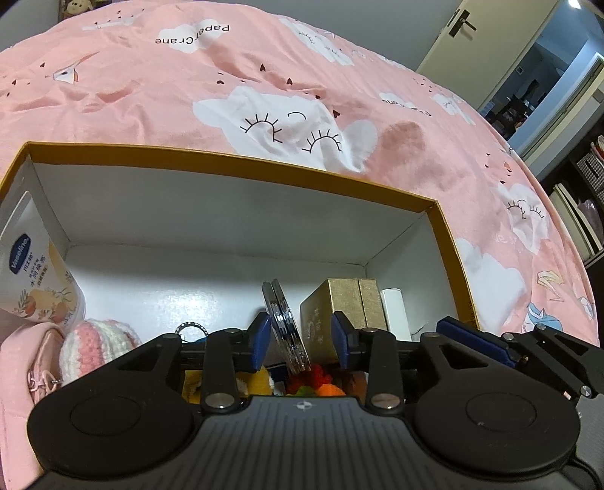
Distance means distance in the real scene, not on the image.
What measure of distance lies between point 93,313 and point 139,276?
2.01 inches

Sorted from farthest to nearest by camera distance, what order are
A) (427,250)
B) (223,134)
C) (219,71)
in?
(219,71), (223,134), (427,250)

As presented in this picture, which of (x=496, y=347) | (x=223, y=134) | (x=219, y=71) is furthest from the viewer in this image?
(x=219, y=71)

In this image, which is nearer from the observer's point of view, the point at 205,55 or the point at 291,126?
the point at 291,126

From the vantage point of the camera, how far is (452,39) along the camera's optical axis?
1386 mm

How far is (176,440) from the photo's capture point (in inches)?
1.70

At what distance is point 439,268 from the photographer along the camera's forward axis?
19.8cm

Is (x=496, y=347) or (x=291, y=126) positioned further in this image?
(x=291, y=126)

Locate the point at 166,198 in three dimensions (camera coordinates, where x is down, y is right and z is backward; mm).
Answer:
(-34, -88, -164)

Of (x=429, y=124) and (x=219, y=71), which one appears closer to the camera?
(x=429, y=124)

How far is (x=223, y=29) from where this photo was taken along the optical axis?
1.433 ft

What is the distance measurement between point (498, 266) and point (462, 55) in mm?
2166

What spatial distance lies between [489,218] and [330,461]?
1.144 feet

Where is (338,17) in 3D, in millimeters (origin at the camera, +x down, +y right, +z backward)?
(-1572, 234, -1395)

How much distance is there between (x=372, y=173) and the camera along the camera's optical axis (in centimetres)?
33.0

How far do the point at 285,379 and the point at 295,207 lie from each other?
0.120 meters

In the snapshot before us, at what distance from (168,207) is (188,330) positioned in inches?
3.66

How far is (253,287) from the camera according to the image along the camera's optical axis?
234mm

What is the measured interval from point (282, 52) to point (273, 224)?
51.2 cm

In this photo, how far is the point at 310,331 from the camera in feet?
0.706

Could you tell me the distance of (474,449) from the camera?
0.037m

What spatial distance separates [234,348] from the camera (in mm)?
95

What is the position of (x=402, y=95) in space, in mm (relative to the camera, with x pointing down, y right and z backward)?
(-447, 283, -684)
